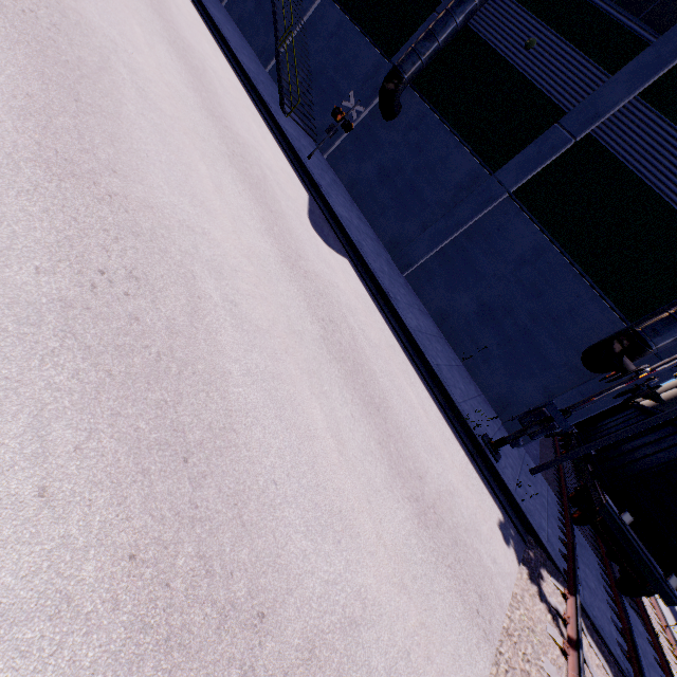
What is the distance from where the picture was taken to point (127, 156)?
15.3ft

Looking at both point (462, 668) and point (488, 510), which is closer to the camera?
point (462, 668)

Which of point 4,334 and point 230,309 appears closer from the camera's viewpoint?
point 4,334

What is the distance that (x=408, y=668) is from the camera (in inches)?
128

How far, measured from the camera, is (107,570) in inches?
79.1

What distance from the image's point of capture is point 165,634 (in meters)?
2.04

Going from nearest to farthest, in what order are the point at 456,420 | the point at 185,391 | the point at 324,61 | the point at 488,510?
1. the point at 185,391
2. the point at 488,510
3. the point at 456,420
4. the point at 324,61

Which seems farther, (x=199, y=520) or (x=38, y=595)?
(x=199, y=520)

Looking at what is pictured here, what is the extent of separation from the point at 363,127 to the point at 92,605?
18927 mm

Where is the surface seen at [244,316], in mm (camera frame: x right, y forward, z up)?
(-1259, 4551, 292)

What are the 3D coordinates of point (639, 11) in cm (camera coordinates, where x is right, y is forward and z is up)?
(1004, 1129, 1092)

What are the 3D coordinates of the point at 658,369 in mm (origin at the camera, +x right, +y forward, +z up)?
(6669, 7055, -650)

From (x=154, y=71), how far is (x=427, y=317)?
1084 cm

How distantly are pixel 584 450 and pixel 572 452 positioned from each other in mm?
318

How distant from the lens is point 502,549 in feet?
21.5

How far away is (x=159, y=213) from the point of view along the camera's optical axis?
444cm

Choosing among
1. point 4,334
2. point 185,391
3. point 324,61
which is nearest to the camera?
point 4,334

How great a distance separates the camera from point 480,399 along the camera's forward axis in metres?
12.0

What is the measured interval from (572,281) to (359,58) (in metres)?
14.9

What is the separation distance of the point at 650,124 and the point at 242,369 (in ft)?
49.0

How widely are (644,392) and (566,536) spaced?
524cm

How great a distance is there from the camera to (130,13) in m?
8.27

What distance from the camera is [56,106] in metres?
4.12
